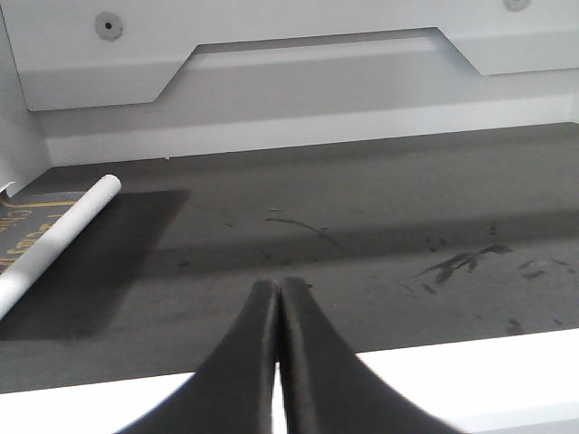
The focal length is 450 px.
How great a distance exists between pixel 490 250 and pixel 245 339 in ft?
1.678

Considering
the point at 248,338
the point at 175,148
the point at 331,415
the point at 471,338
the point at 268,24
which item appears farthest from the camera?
the point at 175,148

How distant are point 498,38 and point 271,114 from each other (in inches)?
20.24

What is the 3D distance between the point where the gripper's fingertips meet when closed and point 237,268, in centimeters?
41.2

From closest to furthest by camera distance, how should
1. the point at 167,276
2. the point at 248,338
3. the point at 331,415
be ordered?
1. the point at 331,415
2. the point at 248,338
3. the point at 167,276

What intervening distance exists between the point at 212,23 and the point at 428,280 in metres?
0.686

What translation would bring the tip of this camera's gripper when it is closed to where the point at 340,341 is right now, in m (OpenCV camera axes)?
(0.011, -0.003, -0.037)

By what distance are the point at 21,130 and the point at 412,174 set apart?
2.516 feet

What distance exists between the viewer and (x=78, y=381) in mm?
374

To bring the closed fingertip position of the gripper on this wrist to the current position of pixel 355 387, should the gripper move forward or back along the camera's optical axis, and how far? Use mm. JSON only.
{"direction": "back", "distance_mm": 52}

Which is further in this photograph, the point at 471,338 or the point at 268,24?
the point at 268,24

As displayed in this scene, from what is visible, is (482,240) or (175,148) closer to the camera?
(482,240)

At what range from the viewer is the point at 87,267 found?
1.830 feet

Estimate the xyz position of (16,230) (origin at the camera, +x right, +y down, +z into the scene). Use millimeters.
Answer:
(-395, 50, 679)

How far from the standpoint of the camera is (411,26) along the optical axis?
0.941m

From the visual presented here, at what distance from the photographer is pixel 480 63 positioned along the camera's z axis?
981mm

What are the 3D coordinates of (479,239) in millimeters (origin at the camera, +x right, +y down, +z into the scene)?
(249, 52, 555)

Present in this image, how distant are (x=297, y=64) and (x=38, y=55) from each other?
0.527 meters

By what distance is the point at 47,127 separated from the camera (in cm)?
98.1

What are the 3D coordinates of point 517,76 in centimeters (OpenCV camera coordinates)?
(53.9, -27.3, 101.3)

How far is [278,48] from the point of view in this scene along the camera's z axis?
952mm

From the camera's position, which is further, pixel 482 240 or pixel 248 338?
pixel 482 240

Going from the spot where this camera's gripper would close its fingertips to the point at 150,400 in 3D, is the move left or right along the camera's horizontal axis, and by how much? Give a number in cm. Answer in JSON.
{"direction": "left", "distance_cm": 9.2}

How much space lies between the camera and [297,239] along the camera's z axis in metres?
0.591

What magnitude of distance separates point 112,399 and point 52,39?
801 millimetres

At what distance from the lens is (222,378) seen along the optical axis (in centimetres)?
7.2

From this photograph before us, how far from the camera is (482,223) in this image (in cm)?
59.3
